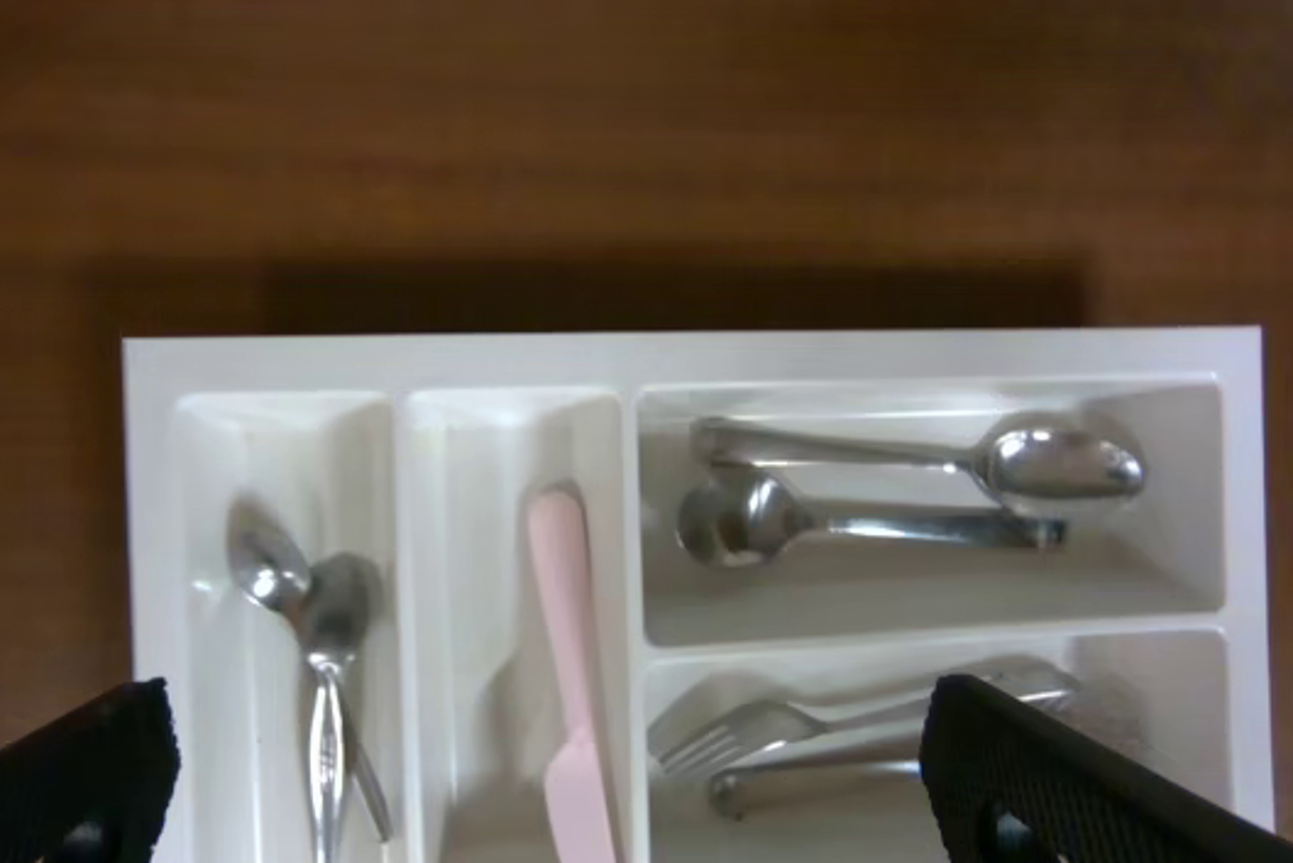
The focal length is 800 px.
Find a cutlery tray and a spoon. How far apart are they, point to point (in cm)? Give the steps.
Cutlery tray: at (397, 438), depth ~ 29.0 cm
Spoon: at (1049, 468), depth ~ 34.3 cm
Difference across the image ~ 27.3 cm
Depth difference = 34.3 - 29.0 = 5.3 cm
Total distance = sqrt(difference across the image**2 + depth difference**2) = sqrt(27.3**2 + 5.3**2) = 27.8 cm
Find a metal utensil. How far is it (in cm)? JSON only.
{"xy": [744, 514], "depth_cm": 32.8}
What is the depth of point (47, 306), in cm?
32.1
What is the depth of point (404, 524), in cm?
29.4
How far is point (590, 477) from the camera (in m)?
0.322
